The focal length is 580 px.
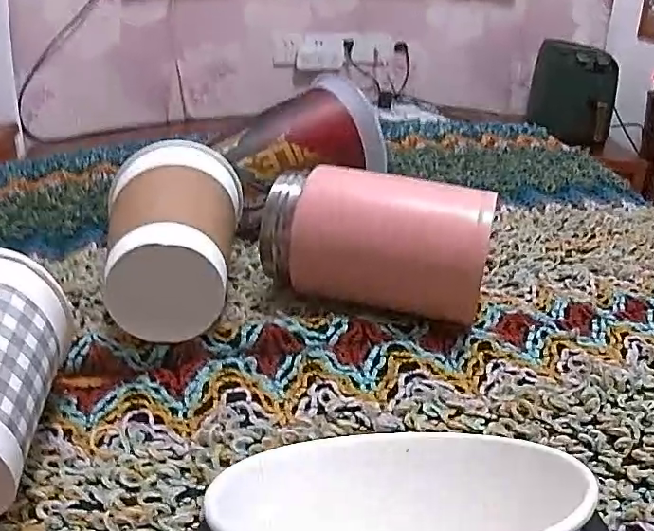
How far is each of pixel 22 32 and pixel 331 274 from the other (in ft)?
5.082

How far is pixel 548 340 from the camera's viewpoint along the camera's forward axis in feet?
0.874

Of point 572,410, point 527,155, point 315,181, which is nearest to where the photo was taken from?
point 572,410

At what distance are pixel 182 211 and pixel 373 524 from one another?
17.9 cm

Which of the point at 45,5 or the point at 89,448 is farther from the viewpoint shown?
the point at 45,5

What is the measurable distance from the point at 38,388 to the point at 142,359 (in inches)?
2.37

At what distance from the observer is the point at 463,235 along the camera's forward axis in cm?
24.4

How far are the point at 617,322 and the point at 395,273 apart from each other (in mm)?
128

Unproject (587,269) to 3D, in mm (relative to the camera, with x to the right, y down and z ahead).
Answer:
(156, -1, 327)

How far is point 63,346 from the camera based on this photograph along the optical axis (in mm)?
225

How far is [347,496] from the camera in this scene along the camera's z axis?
0.106 m

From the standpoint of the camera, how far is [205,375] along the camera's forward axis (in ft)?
0.777

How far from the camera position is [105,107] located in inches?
60.77

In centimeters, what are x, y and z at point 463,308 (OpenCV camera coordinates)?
(6.0, 1.9, 25.3)

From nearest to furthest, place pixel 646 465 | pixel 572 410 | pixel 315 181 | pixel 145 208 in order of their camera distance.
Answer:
pixel 646 465
pixel 572 410
pixel 145 208
pixel 315 181

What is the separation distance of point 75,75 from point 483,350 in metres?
1.562

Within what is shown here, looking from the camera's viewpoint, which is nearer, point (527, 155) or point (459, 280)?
point (459, 280)

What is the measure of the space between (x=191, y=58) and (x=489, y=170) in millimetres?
1293

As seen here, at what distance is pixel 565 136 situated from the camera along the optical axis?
5.160 ft

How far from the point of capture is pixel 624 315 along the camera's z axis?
11.23 inches

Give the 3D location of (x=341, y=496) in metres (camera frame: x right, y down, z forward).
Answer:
(0.002, 0.044, 0.105)

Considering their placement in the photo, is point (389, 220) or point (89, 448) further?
point (389, 220)

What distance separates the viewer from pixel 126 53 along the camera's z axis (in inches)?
58.30
